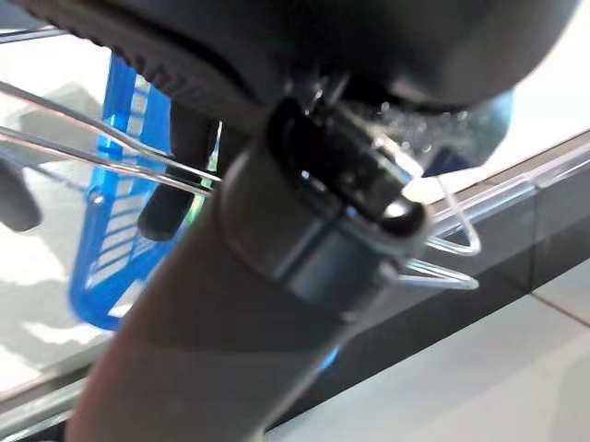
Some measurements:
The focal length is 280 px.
the surface at (339,363) depth from viewpoint - 23.2 in
straight-line distance the surface at (75,227) to the surface at (463,226) - 28.8 in
depth to the surface at (75,227) - 19.3 in
the surface at (455,290) depth - 24.4 in
the surface at (456,202) observed depth - 23.2 in
the surface at (463,226) observed depth - 22.0 in
the surface at (435,261) depth - 22.6 in
